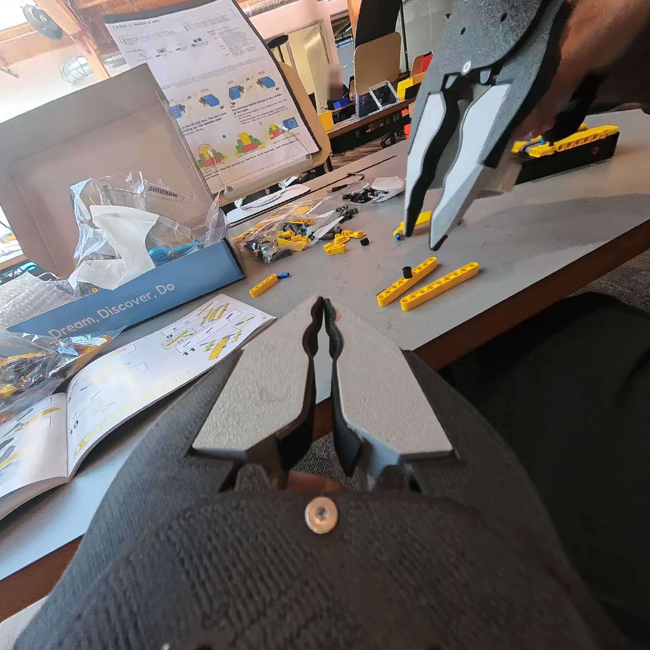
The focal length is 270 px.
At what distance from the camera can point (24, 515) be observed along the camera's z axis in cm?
17.0

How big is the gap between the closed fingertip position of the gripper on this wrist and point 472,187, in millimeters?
133

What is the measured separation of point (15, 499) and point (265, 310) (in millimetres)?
210

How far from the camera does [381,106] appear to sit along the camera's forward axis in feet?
5.767

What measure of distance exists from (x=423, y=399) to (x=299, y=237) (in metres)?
0.352

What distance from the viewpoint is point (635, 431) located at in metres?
0.171

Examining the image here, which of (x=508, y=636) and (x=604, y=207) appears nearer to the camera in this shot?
(x=508, y=636)

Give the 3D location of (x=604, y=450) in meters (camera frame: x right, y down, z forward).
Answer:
(0.174, 0.078, 0.170)

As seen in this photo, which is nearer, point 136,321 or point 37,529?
point 37,529

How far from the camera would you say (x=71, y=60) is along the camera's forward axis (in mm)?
4386

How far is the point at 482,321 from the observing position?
0.191 m

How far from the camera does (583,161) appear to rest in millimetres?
311

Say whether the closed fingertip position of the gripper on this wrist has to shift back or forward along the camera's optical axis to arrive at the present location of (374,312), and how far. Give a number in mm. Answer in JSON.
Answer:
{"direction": "forward", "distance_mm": 70}

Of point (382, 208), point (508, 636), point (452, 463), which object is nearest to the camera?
point (508, 636)

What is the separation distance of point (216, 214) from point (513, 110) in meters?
0.348

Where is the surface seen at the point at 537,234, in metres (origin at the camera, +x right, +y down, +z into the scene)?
(0.184, -0.078, 0.237)

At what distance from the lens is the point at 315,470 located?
869 mm

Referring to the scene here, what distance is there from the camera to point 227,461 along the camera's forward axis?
0.206ft

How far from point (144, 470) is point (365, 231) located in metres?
0.356

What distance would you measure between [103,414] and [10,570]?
3.46 inches

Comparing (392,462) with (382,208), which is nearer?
(392,462)

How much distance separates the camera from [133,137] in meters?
0.503

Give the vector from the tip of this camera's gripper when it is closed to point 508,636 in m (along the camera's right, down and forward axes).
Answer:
(0.026, 0.058, -0.115)

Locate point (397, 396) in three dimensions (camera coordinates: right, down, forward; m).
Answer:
(0.021, 0.021, 0.078)

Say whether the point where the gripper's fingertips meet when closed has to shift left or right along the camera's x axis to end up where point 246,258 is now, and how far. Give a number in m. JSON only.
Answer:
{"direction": "left", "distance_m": 0.123}

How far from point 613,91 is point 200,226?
460 mm

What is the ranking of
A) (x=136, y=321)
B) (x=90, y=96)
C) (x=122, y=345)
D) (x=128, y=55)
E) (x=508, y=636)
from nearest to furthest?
1. (x=508, y=636)
2. (x=122, y=345)
3. (x=136, y=321)
4. (x=90, y=96)
5. (x=128, y=55)
